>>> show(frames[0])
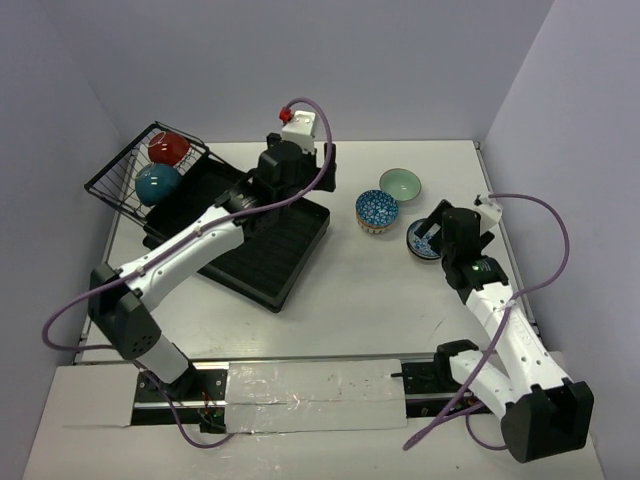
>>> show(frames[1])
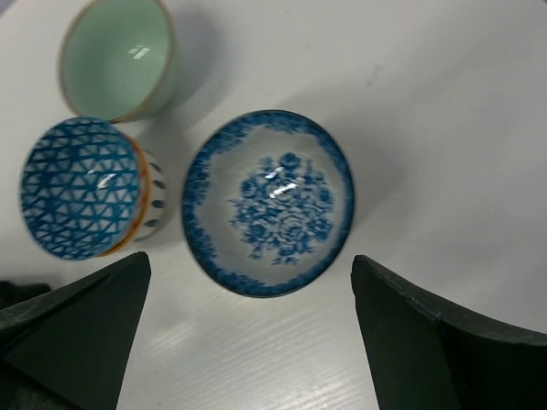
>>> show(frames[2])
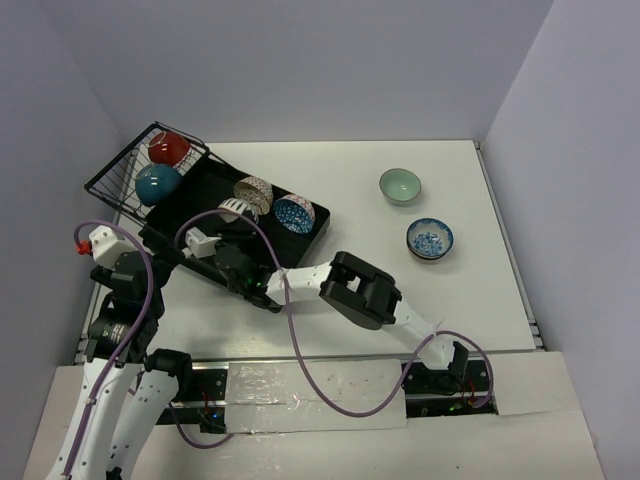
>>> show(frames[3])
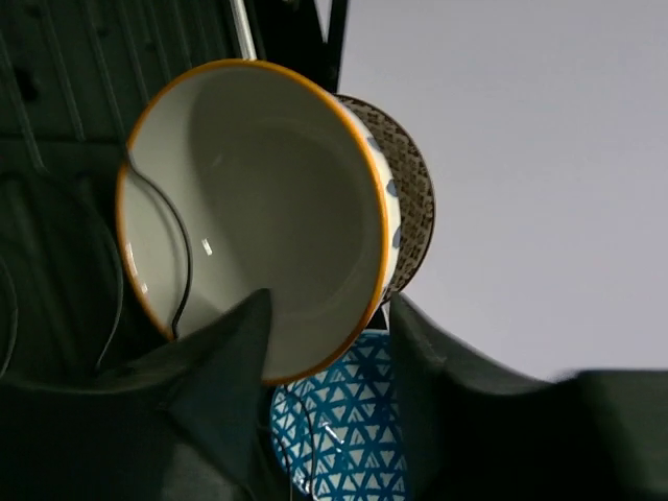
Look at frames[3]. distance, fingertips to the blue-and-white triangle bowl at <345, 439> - 6 in.
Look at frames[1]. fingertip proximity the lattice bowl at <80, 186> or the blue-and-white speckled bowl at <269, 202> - The blue-and-white speckled bowl.
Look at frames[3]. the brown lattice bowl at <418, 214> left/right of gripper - Right.
